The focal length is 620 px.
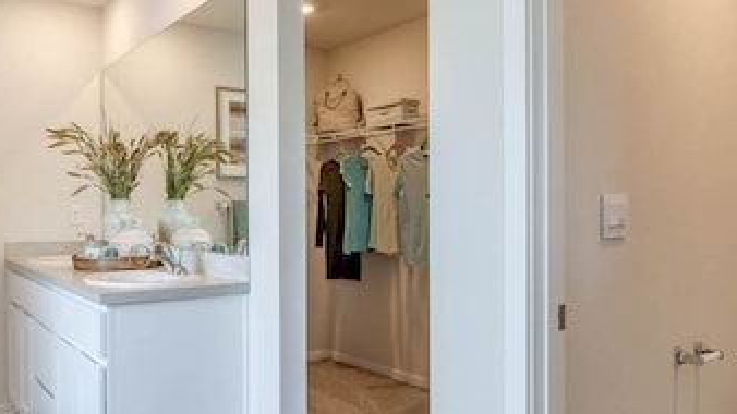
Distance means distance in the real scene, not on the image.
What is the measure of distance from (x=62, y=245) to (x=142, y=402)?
6.09 ft

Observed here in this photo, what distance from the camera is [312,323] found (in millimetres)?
4742

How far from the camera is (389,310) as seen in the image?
4287 millimetres

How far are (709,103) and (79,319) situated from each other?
2273 mm

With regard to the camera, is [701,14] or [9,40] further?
[9,40]

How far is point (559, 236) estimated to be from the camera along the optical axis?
1449 millimetres

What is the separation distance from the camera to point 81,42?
11.9 feet

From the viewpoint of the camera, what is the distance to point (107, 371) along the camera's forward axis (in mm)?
1982

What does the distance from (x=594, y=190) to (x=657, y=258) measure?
0.40 metres

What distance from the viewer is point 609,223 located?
1679 mm

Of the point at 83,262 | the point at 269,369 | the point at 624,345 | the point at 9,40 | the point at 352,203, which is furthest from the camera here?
the point at 352,203

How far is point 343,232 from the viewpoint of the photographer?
13.8 feet

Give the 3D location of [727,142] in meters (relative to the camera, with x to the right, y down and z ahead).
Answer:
(1.18, -0.21, 2.19)

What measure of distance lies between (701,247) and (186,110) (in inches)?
83.5

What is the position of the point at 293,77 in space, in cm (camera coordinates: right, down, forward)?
(-27, -46, 220)

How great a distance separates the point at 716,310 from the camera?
213 centimetres

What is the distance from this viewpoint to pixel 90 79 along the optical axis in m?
3.65

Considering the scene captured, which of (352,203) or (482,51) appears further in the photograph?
(352,203)

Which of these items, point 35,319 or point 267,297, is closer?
point 267,297

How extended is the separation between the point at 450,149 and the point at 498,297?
39 cm

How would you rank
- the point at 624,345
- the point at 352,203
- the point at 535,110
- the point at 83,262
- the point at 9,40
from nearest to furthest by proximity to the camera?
the point at 535,110 → the point at 624,345 → the point at 83,262 → the point at 9,40 → the point at 352,203

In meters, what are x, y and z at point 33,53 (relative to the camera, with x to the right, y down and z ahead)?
(-1.93, -0.88, 3.44)

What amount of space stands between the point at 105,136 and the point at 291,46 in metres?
1.83
